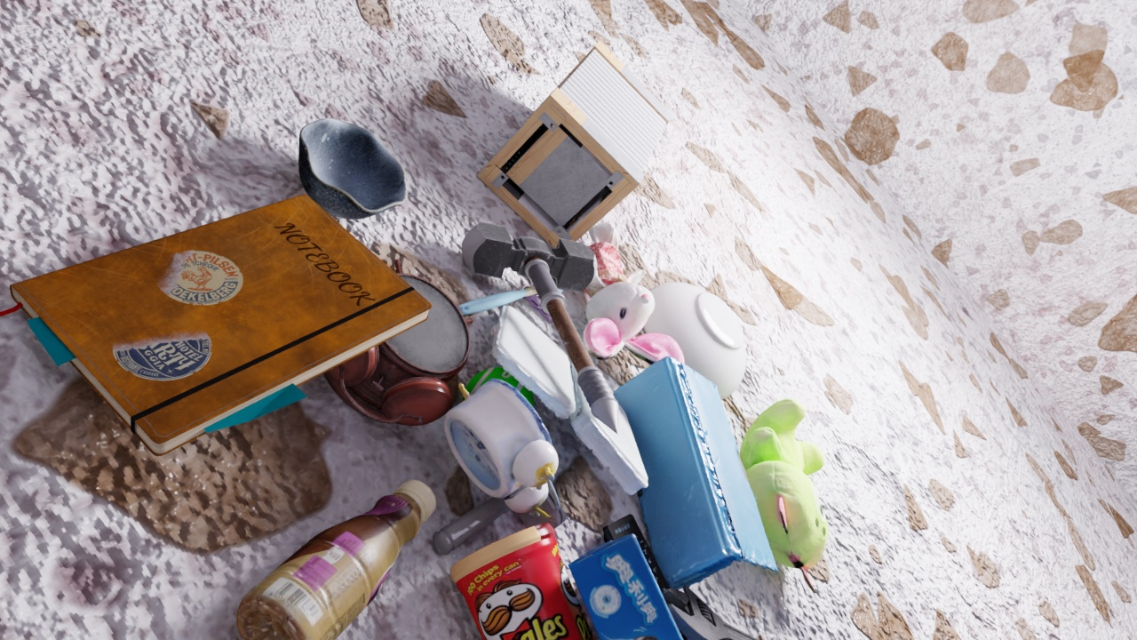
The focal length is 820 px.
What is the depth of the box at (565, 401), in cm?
78.4
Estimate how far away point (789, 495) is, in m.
0.912
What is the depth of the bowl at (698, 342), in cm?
108.5
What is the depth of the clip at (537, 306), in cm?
92.5
